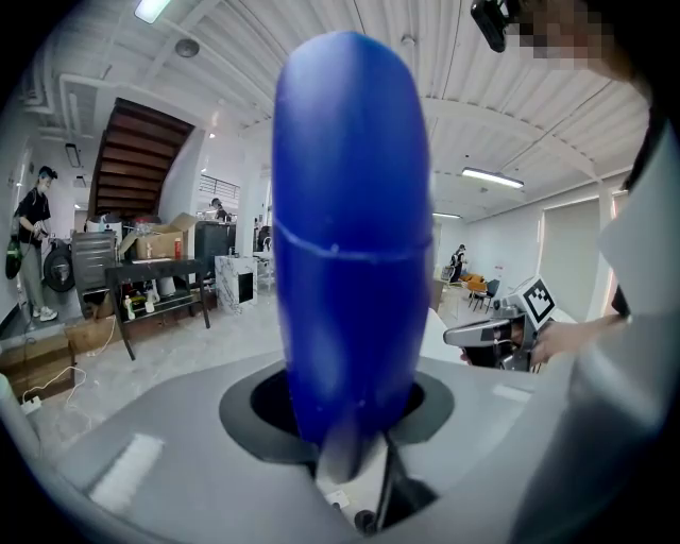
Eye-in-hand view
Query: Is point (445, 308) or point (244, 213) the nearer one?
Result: point (244, 213)
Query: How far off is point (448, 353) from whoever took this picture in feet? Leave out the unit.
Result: 2.8
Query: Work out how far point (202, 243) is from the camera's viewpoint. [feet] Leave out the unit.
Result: 6.5
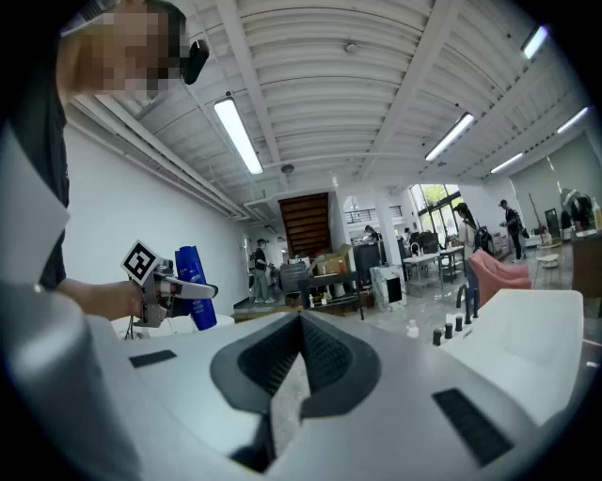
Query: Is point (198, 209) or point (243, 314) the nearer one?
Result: point (198, 209)
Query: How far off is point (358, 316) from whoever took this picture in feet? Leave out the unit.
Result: 7.6
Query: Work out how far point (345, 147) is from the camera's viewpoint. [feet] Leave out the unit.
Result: 6.9
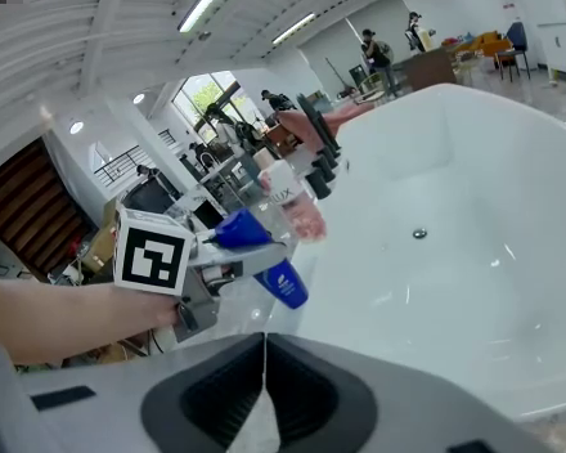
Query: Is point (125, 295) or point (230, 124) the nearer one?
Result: point (125, 295)
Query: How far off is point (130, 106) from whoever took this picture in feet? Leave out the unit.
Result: 6.7
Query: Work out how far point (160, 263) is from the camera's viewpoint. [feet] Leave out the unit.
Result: 0.5
